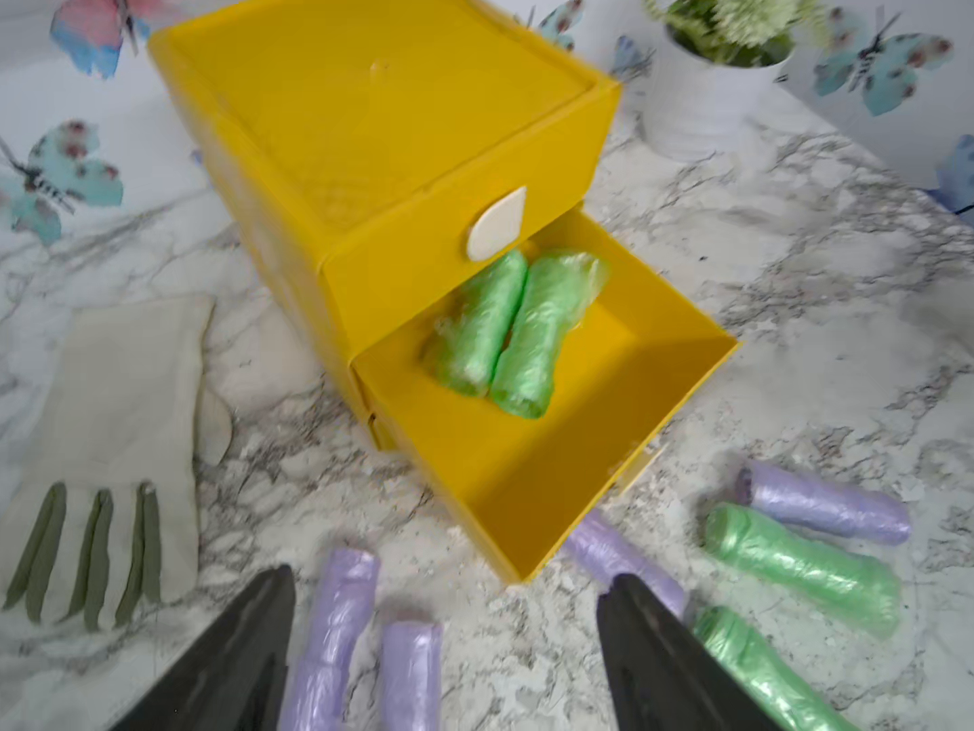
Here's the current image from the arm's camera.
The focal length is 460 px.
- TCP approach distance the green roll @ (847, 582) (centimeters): 13
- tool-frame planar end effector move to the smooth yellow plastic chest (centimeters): left 4, up 8
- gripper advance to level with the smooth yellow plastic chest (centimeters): 20
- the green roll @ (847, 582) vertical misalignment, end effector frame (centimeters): down 18
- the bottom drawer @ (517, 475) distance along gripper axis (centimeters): 16
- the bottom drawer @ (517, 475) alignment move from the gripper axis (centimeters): right 5, down 12
